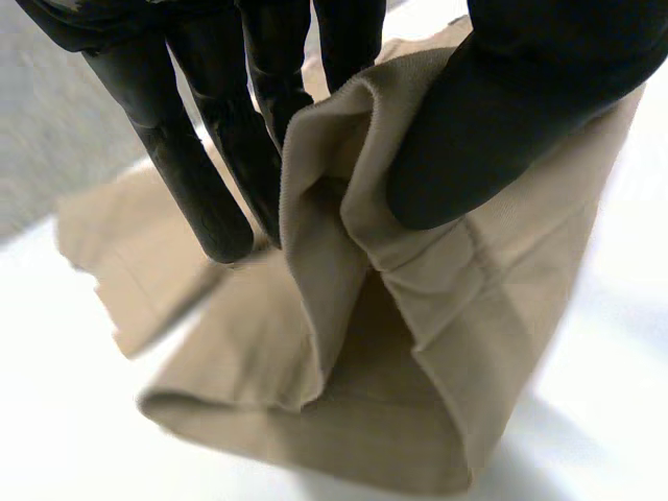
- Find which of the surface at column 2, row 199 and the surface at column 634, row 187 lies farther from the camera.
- The surface at column 2, row 199
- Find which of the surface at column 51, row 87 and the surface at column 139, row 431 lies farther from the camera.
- The surface at column 51, row 87
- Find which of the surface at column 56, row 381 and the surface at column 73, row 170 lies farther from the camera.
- The surface at column 73, row 170
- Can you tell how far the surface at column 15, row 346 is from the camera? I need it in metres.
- 0.468 meters
